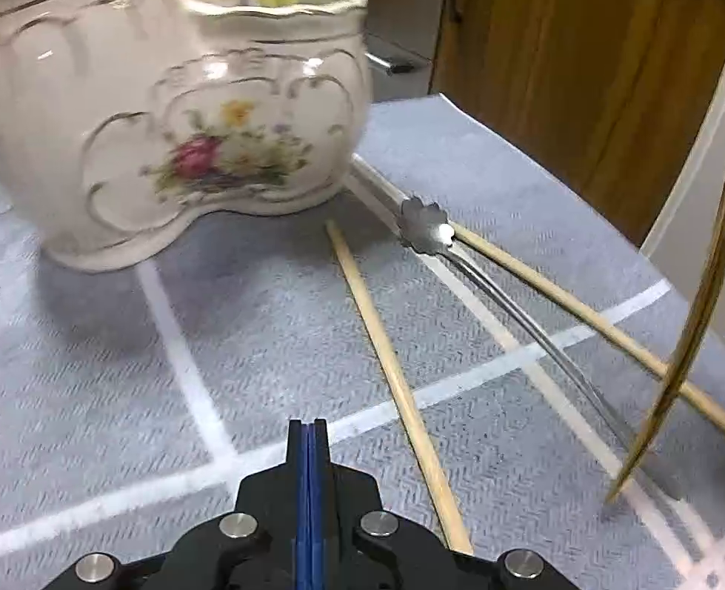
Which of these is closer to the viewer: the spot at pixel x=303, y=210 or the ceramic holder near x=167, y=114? the ceramic holder near x=167, y=114
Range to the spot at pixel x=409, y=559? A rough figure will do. 67 mm
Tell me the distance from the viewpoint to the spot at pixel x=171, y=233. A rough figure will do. 187 mm
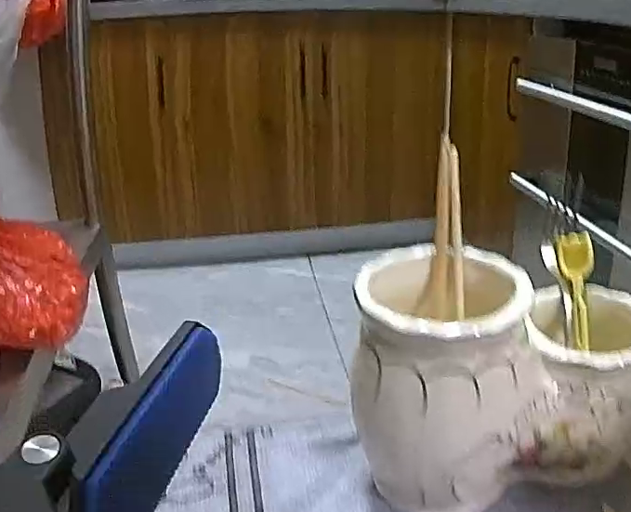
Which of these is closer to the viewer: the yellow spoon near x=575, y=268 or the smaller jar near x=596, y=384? the smaller jar
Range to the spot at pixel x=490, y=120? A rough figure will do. 1365 mm
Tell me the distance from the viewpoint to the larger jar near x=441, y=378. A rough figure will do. 244 mm
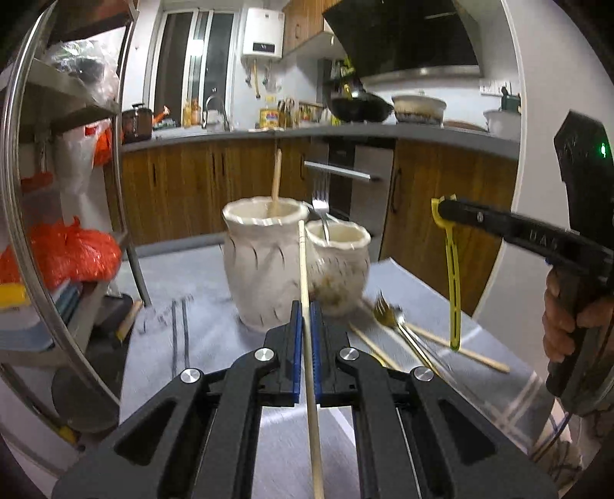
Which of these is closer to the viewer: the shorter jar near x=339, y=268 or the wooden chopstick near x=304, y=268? the wooden chopstick
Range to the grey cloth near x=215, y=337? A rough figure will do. 240 mm
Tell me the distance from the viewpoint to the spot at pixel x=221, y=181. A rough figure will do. 1466 mm
